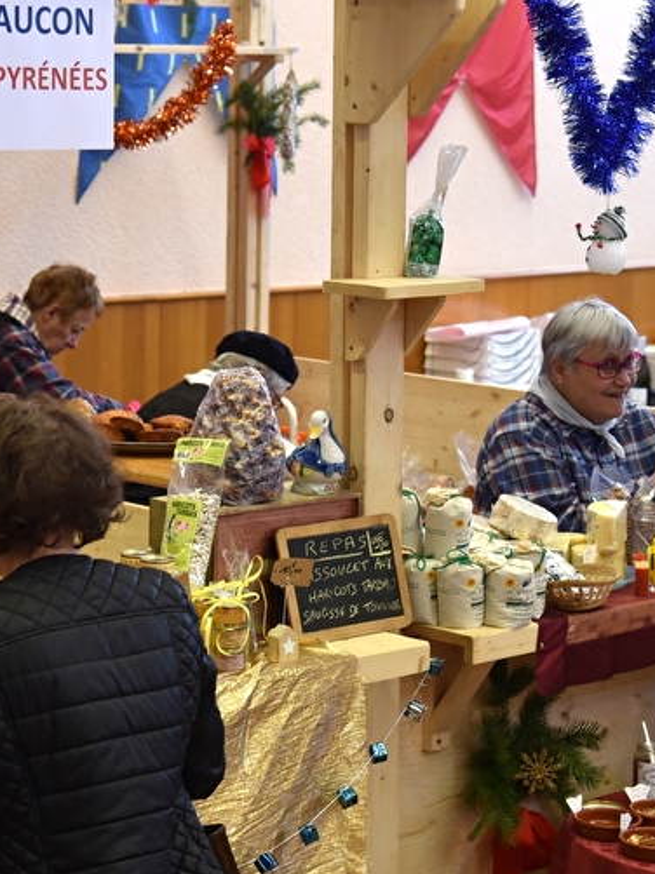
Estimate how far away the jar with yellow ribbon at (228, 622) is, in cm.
324.8
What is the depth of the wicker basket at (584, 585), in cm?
385.5
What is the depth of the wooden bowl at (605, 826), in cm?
369.3
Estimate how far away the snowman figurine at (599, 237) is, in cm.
391.0
